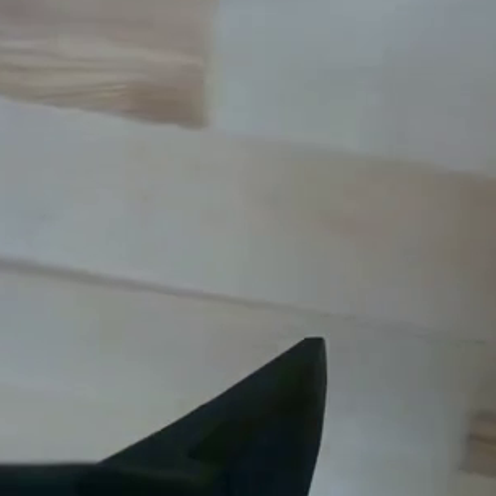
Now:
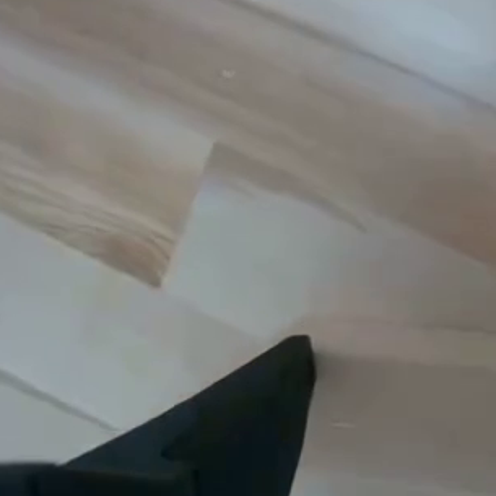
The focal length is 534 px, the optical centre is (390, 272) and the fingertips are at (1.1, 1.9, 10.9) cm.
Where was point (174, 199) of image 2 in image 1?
[190, 22]
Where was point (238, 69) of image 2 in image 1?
out of view
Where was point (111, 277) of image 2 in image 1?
[143, 130]
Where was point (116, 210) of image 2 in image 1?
[130, 54]
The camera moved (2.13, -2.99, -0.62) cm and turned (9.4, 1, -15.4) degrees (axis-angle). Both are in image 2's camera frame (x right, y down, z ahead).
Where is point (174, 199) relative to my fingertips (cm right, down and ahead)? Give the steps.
Match in image 1: (190, 22)
Lens distortion: small
With the camera's turn undone = (190, 22) rotated by (-9.4, -1, 15.4) degrees = (251, 79)
Parallax in y = 79 − 199 = -120 px
Pixels from centre = 79 − 272 = -193 px
Depth = (focal length × move down − pixels from centre × move ahead) / parallax = (534 × (-2.99) − (-193) × (-0.62)) / (-120) = (-1596.66 − 119.66) / (-120) = -1716.32 / (-120) = 14.3 cm
Right of the camera = (x − centre x) × depth / focal length = (174 − 390) × 14.3 / 534 = -5.8 cm
Down from the camera = (y − centre y) × depth / focal length = (199 − 272) × 14.3 / 534 = -2.0 cm
From the fingertips = (right, down, depth) − fingertips = (-5.8, -2.0, 14.3) − (1.1, 1.9, 10.9) = (-6.9, -3.9, 3.4) cm
Between the fingers? no
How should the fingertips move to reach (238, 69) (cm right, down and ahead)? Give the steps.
Match in image 1: out of view, so can't triangulate
Depth ≈ 13.2 cm
Right of the camera = (x − centre x) × depth / focal length = (238 − 390) × 13.2 / 534 = -3.8 cm
Down from the camera = (y − centre y) × depth / focal length = (69 − 272) × 13.2 / 534 = -5.0 cm
From the fingertips = (right, down, depth) − fingertips = (-3.8, -5.0, 13.2) − (1.1, 1.9, 10.9) = (-4.9, -6.9, 2.3) cm
Between the fingers? no
